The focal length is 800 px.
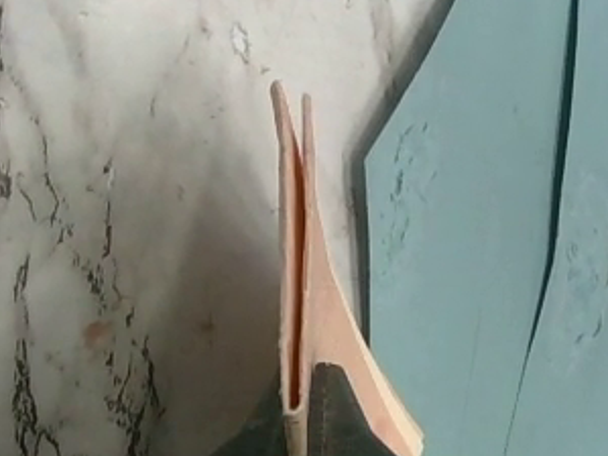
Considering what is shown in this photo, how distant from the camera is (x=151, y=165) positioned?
0.150 meters

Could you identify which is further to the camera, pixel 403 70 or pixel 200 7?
pixel 403 70

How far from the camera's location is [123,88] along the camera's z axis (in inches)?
5.76

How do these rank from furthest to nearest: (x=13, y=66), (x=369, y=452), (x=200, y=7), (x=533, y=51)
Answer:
(x=533, y=51) > (x=200, y=7) > (x=13, y=66) > (x=369, y=452)

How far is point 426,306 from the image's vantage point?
201 mm

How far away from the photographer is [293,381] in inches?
4.75

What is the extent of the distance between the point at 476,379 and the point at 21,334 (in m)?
0.127

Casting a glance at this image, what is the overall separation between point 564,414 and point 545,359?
21 millimetres

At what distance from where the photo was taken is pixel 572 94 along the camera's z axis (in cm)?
25.0

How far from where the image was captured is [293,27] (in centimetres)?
17.4

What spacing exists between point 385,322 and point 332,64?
61mm

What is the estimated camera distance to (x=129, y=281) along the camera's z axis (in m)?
0.145

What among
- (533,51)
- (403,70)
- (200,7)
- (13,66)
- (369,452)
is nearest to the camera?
(369,452)

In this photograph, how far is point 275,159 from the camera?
0.170 m

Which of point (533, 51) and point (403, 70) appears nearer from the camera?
point (403, 70)

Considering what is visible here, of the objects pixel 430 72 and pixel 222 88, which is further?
pixel 430 72

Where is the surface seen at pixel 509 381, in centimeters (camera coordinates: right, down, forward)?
(5.9, 4.4, 22.4)

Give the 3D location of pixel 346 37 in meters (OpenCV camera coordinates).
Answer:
(0.010, -0.043, 0.185)

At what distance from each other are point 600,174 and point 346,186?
118 mm

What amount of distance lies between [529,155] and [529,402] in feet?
0.239

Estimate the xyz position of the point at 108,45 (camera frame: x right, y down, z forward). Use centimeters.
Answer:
(-3.4, -3.2, 14.5)

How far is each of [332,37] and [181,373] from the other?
82 millimetres

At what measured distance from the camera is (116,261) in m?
0.144
